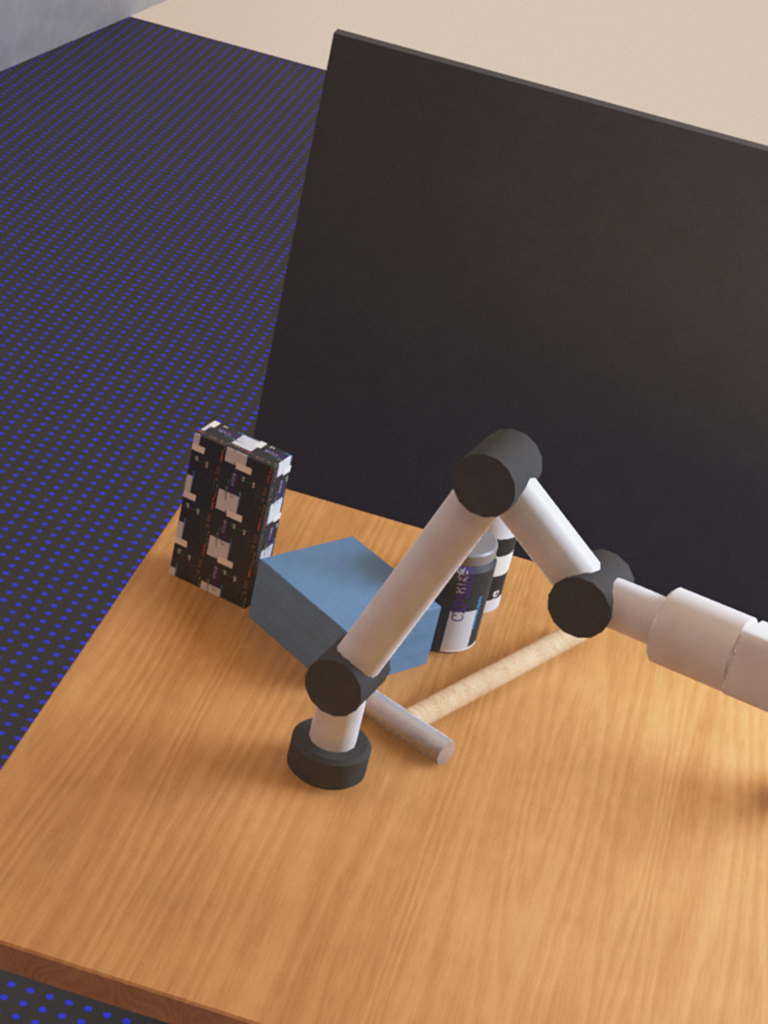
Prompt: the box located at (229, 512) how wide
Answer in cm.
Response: 10

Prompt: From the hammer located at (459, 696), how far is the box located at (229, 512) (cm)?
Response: 30

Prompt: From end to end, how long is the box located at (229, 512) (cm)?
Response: 18

